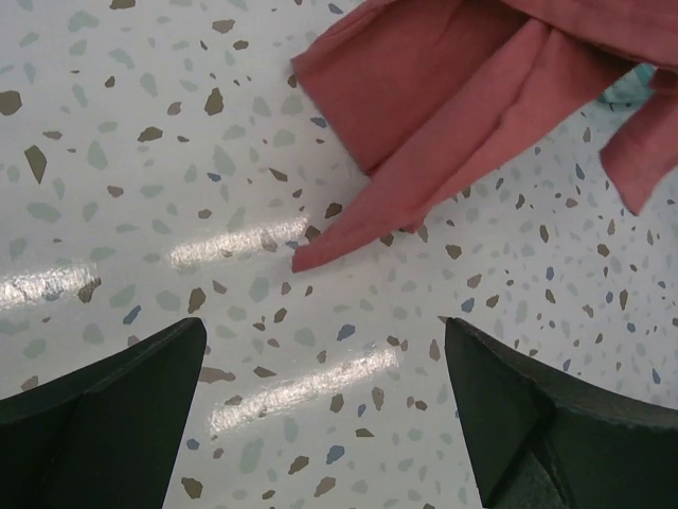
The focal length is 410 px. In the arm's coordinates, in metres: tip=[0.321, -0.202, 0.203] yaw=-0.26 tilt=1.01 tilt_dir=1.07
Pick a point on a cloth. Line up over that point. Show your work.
Cloth: at (434, 90)
Spot straight below the gripper: (245, 316)
Error right in the picture ≈ 0.133 m
Error up in the picture ≈ 0.180 m
Picture right, in the arm's axes = (cos(yaw), sin(yaw)) = (cos(-0.26), sin(-0.26)) = (0.966, -0.257)
Picture up, in the arm's axes = (-sin(yaw), cos(yaw)) = (0.257, 0.966)
Move = error right × picture right + error up × picture up = 0.133 × (0.966, -0.257) + 0.180 × (0.257, 0.966) = (0.175, 0.140) m
Target = tip + move = (0.321, -0.202) + (0.175, 0.140) = (0.496, -0.062) m
Length of the move = √(0.175² + 0.140²) = 0.224 m
Lined up to begin with (within 0.02 m)? 0.224 ≥ 0.02, so no
